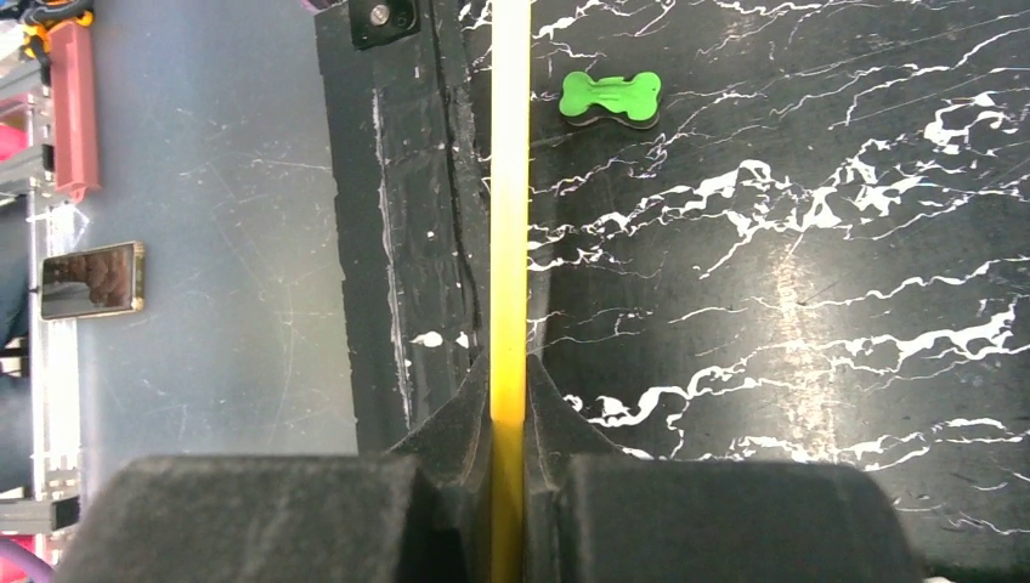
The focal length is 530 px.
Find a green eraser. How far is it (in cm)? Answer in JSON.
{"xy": [616, 97], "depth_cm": 38.2}
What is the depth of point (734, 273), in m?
0.37
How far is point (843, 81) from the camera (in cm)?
35.3
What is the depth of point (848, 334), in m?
0.34
